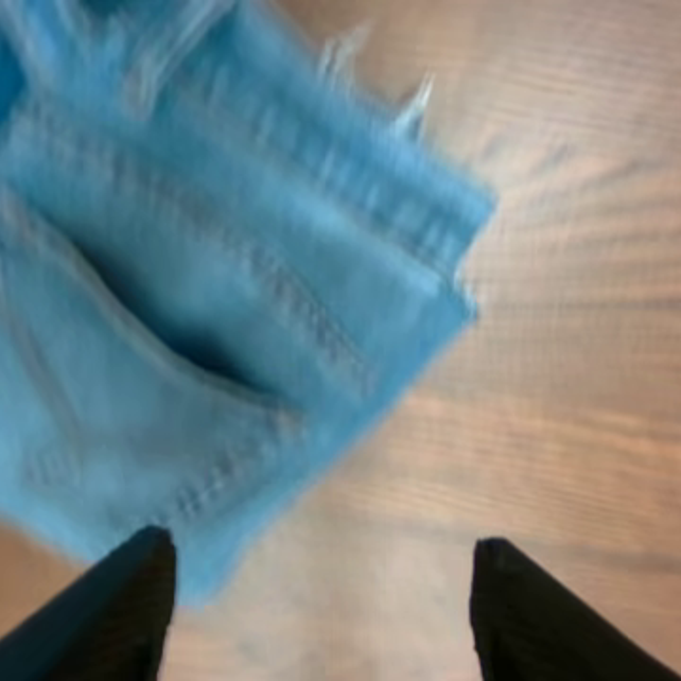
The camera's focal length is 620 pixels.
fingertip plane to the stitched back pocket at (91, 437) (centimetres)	14
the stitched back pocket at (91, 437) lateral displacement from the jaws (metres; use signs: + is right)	-0.10
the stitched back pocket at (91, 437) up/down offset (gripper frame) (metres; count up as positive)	-0.08
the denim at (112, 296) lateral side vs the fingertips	left
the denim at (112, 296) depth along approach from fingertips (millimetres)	153
